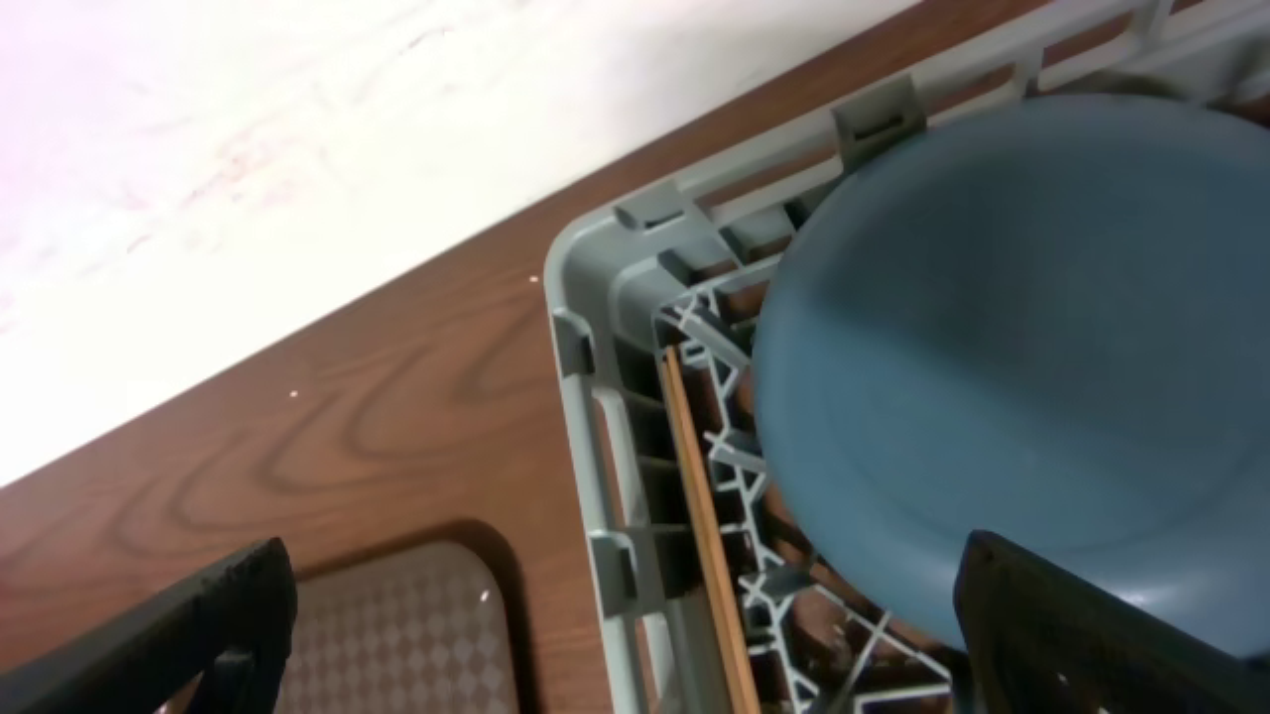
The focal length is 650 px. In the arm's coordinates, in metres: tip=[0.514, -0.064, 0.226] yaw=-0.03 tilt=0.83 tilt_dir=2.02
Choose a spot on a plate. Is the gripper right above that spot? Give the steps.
Plate: pixel (993, 316)
Spot straight below the gripper: (828, 566)
Gap right in the image ≈ 0.062 m
Gap up in the image ≈ 0.076 m
Image right, in the arm's axes = (cos(yaw), sin(yaw)) = (cos(-0.03), sin(-0.03)) = (1.000, -0.030)
Image up, in the arm's axes = (-sin(yaw), cos(yaw)) = (0.030, 1.000)
Move = gap right · image right + gap up · image up = 0.062 · (1.000, -0.030) + 0.076 · (0.030, 1.000) = (0.064, 0.074) m
Goal = tip + move = (0.514, -0.064) + (0.064, 0.074) = (0.578, 0.010) m
Length of the move = √(0.064² + 0.074²) = 0.098 m
Lined up (within 0.02 m)? 0.098 ≥ 0.02, so no
